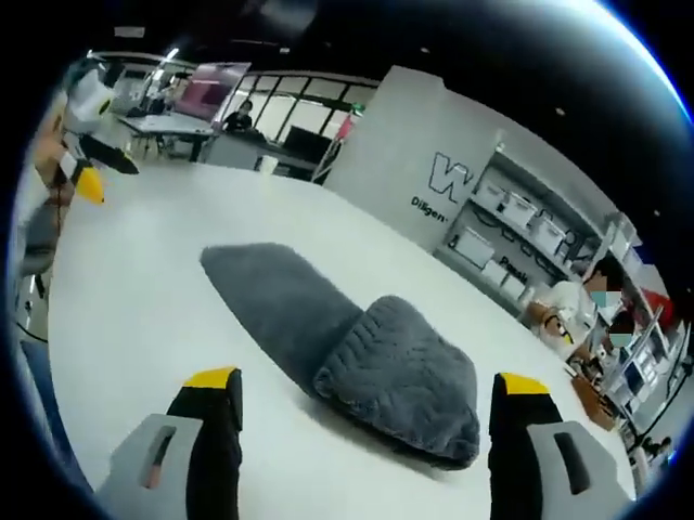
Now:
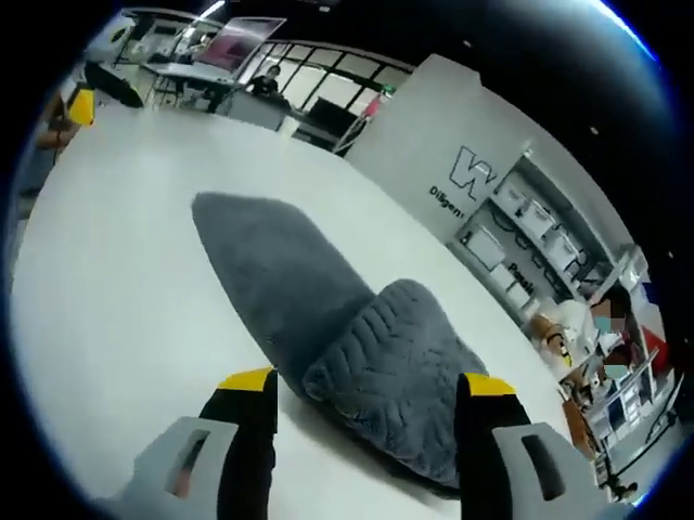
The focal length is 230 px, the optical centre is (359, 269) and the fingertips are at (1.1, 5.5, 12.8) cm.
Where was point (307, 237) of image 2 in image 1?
[299, 272]
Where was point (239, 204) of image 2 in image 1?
[239, 252]
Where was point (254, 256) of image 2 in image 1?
[261, 296]
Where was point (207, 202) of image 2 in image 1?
[214, 255]
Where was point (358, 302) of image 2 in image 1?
[350, 320]
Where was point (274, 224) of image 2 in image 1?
[271, 266]
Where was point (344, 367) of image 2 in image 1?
[342, 368]
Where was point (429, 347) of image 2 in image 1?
[413, 346]
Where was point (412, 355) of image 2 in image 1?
[397, 355]
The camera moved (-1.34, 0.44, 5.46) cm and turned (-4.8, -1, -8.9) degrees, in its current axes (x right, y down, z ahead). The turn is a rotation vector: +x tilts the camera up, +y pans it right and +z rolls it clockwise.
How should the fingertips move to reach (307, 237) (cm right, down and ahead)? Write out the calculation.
Match in image 1: (299, 272)
Lens distortion: small
Without the rotation = (299, 272) rotated by (4.8, 1, 8.9) degrees = (305, 244)
Shift in y = 244 - 237 = 7 px, too small to triangulate
Estimated depth ≈ 29.2 cm
Right of the camera ≈ -6.7 cm
Down from the camera ≈ -4.2 cm
From the fingertips = (right, down, depth) - fingertips = (-6.7, -4.2, 29.2) - (1.1, 5.5, 12.8) = (-7.8, -9.7, 16.4) cm
Would closing now pinch that exact spot? no
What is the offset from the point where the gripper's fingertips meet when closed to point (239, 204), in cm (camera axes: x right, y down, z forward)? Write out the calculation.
Match in image 1: (239, 252)
Lens distortion: too large to triangulate
Estimated depth ≈ 25.1 cm
Right of the camera ≈ -15.0 cm
Down from the camera ≈ -8.2 cm
From the fingertips = (right, down, depth) - fingertips = (-15.0, -8.2, 25.1) - (1.1, 5.5, 12.8) = (-16.1, -13.7, 12.3) cm
Would closing now pinch that exact spot? no
